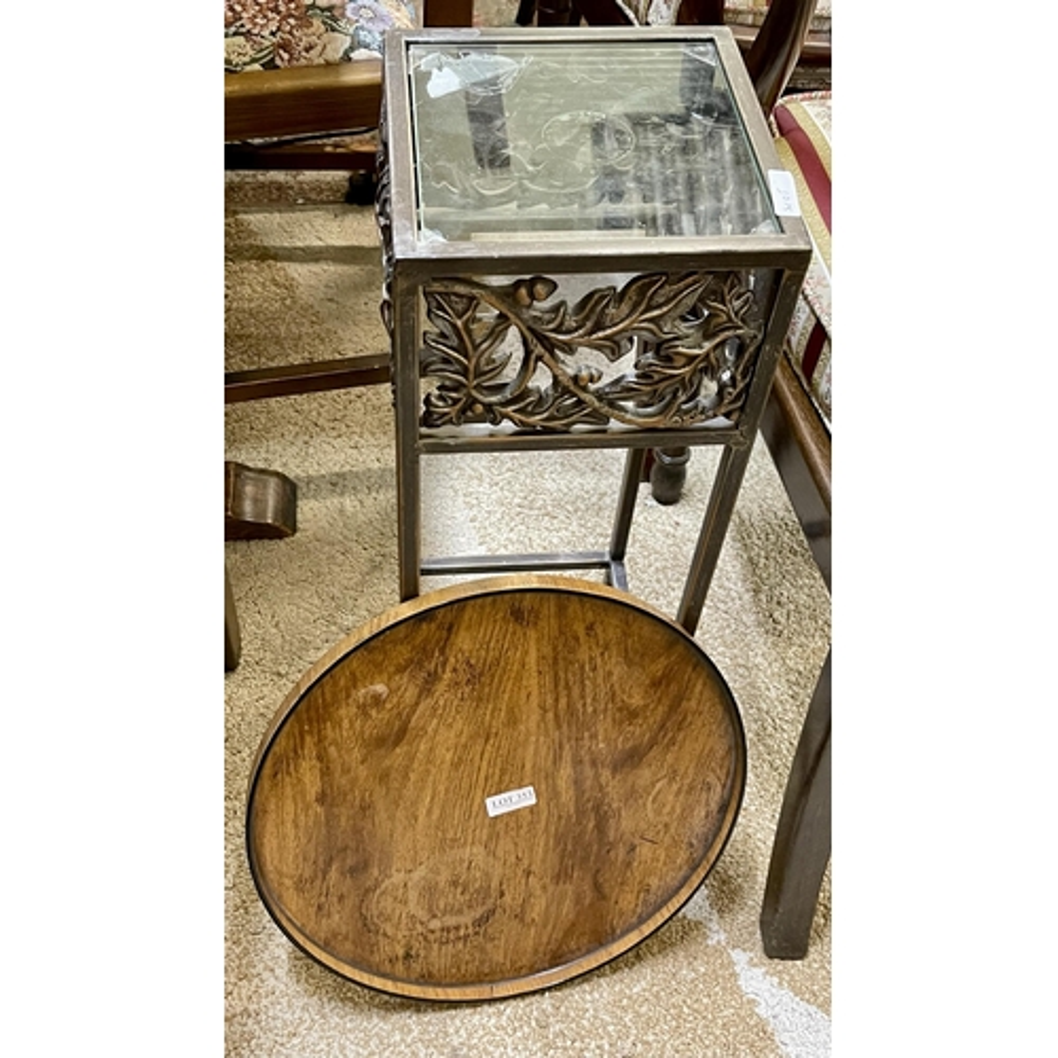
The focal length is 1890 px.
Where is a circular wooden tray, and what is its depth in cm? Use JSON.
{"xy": [496, 788], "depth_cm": 152.2}
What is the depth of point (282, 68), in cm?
175.5
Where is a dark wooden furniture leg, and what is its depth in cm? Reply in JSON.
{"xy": [800, 836], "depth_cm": 154.3}
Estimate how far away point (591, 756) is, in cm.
152.8
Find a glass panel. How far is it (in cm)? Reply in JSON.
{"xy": [582, 142], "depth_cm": 139.0}
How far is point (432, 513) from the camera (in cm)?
200.4
